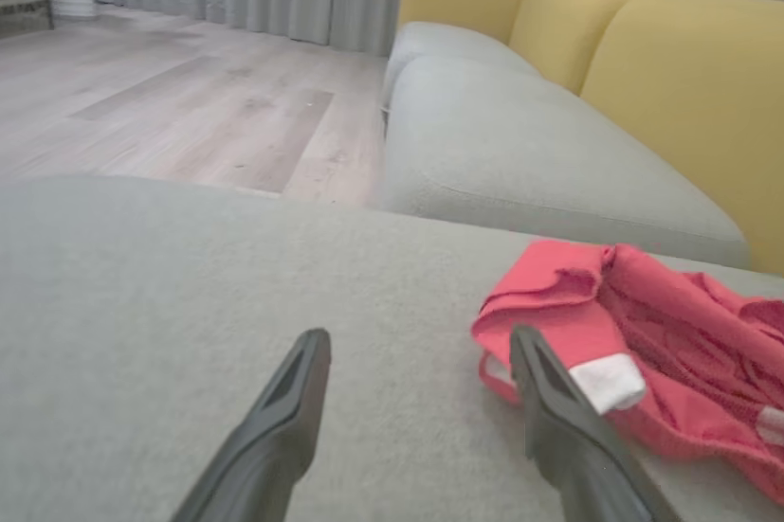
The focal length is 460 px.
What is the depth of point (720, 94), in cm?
90.5
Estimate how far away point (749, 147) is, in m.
0.81
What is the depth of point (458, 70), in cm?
124.8
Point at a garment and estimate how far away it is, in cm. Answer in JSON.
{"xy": [744, 402], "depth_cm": 24.1}
